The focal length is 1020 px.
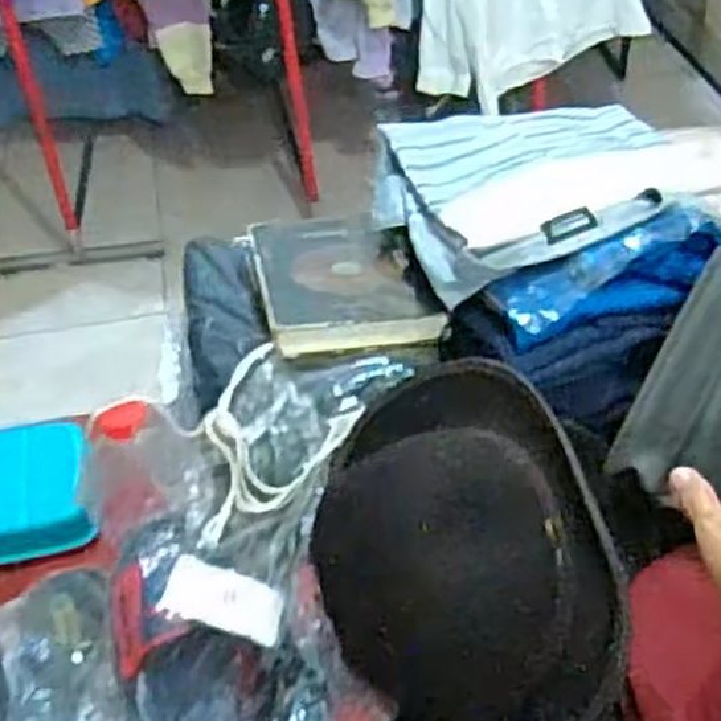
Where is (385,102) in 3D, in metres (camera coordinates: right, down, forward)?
(0.062, -0.582, 2.283)

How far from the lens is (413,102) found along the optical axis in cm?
228.6

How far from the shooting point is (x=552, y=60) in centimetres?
224.4

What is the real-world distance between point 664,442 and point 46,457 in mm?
636

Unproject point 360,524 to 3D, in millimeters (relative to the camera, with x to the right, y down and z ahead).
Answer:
(2, 106, 664)

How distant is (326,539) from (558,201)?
356 mm

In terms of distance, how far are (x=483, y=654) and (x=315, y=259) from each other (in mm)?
424

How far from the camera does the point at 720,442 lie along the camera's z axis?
65.9 centimetres

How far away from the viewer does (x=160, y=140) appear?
2617mm

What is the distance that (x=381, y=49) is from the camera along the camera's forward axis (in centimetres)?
219.6

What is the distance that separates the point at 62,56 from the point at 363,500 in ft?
6.570

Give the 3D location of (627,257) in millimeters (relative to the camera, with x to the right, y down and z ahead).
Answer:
(198, -76, 733)

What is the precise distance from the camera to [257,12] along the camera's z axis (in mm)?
2190

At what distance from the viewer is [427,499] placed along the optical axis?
0.663 m

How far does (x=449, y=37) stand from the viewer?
2.179 metres

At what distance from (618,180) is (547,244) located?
0.128 meters

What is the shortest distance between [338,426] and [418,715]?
223 mm

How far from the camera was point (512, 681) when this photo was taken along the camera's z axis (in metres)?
0.636
